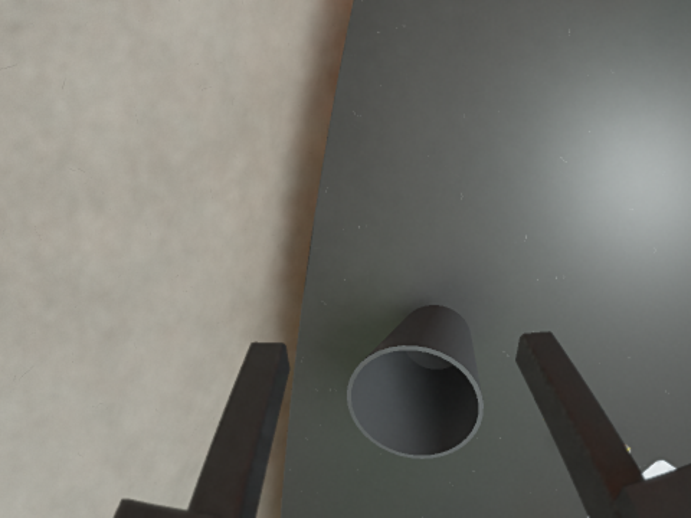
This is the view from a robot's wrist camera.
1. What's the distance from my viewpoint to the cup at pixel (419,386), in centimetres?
33.1
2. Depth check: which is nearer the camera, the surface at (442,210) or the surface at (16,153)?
surface at (16,153)
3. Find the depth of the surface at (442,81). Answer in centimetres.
29.3
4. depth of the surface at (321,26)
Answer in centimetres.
40.0
